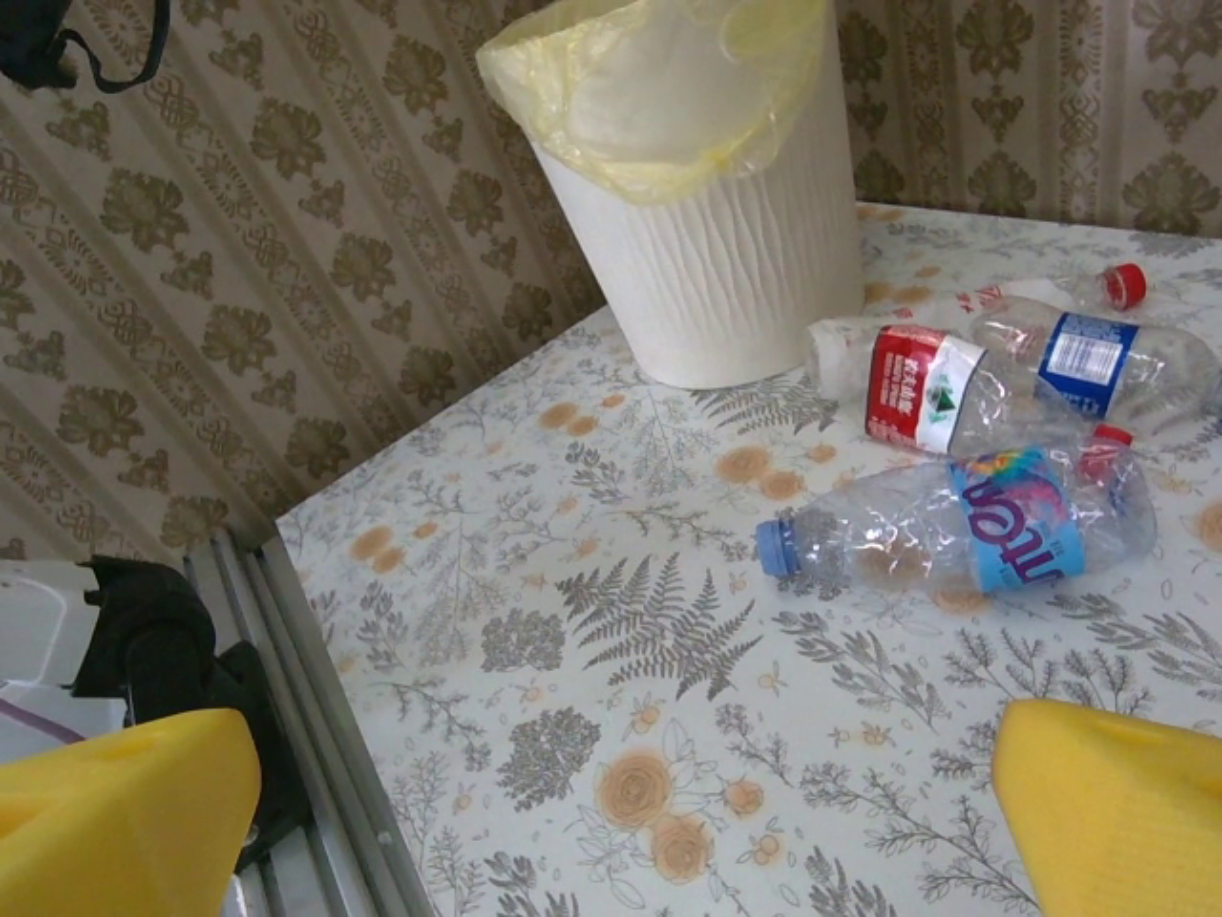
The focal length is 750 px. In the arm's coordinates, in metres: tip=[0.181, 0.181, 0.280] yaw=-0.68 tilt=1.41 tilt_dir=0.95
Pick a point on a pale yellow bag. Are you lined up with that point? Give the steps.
Pale yellow bag: at (659, 86)
Spot straight below the gripper: below the image
Gap right in the image ~ 0.030 m
Gap up in the image ~ 0.448 m
Image right, in the arm's axes = (cos(yaw), sin(yaw)) = (cos(-0.68), sin(-0.68)) = (0.778, -0.629)
Image up, in the arm's axes = (-sin(yaw), cos(yaw)) = (0.629, 0.778)
Move = gap right * image right + gap up * image up = 0.030 * (0.778, -0.629) + 0.448 * (0.629, 0.778) = (0.305, 0.330) m
Target = tip + move = (0.181, 0.181) + (0.305, 0.330) = (0.486, 0.511) m
Distance to move = sqrt(0.305**2 + 0.330**2) = 0.449 m
Lined up (within 0.02 m)? 0.449 >= 0.02, so no
